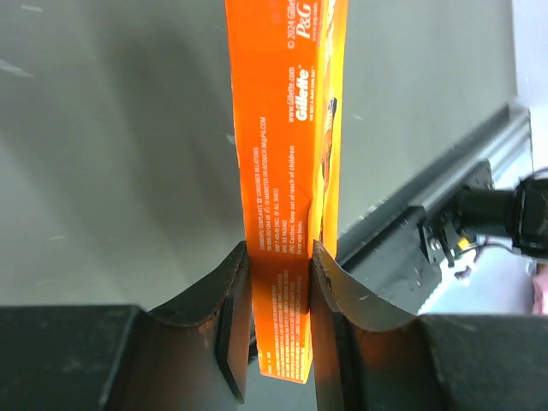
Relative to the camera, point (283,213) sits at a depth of 0.108 m.
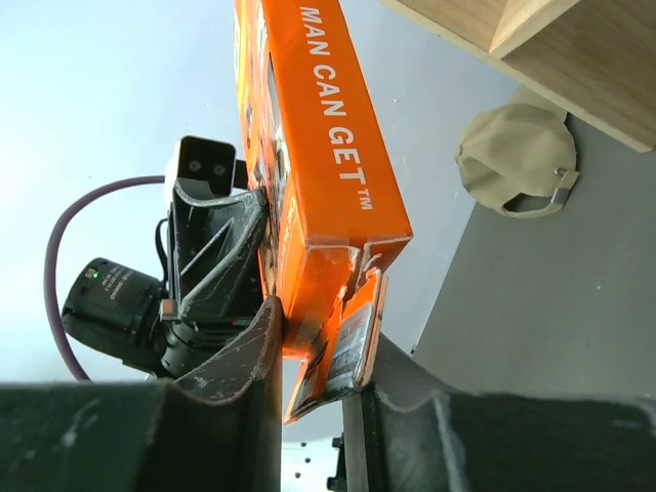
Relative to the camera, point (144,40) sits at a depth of 0.684 m.
